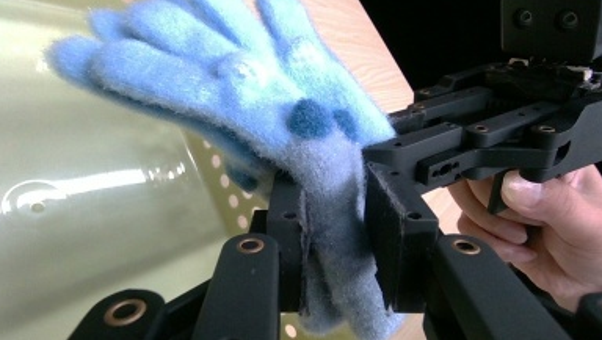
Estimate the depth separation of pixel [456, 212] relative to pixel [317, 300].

approx. 450 millimetres

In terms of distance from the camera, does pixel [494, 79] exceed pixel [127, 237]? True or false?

false

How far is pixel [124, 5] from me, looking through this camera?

approx. 246 millimetres

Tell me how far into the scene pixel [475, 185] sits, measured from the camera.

approx. 169 millimetres

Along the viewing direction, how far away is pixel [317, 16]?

approx. 504 millimetres

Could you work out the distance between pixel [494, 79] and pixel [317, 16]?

approx. 389 millimetres

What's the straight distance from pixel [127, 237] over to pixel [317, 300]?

approx. 149 millimetres

